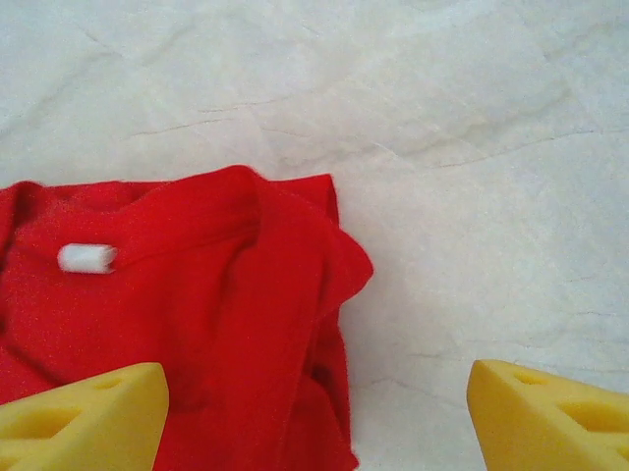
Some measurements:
Point to the shirt. (178, 324)
